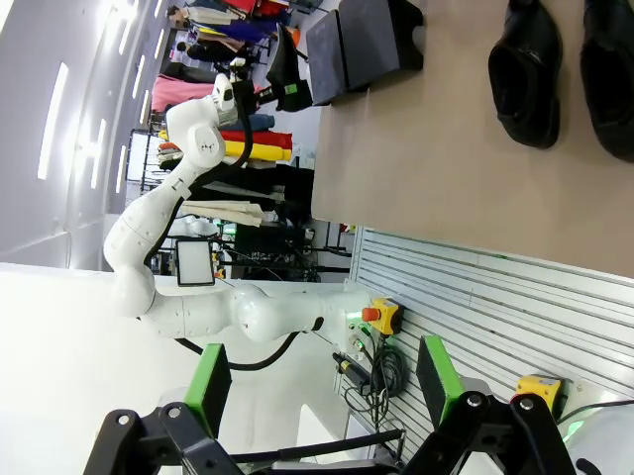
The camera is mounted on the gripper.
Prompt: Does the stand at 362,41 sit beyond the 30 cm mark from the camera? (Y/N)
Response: Y

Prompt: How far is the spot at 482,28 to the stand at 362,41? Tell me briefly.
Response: Close to 31.4 cm.

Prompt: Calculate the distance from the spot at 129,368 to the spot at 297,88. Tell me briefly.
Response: roughly 105.5 cm

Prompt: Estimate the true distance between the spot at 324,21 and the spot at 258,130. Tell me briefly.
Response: 121.0 cm or so.

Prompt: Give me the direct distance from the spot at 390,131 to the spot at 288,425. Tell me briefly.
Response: About 201.7 cm.

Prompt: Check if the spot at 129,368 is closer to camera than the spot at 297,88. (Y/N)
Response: N

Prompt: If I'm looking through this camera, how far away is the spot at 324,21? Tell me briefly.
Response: 87.5 cm, roughly.

